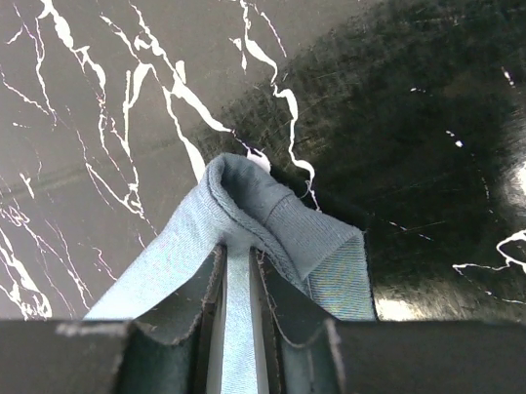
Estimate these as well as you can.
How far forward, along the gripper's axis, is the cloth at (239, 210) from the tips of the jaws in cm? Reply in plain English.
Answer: The remaining forward travel before the fingers are even with the cloth is 0.8 centimeters.
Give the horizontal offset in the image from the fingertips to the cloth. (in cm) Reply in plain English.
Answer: I need to move sideways to line up with the cloth, and the move is 0.1 centimeters to the right.
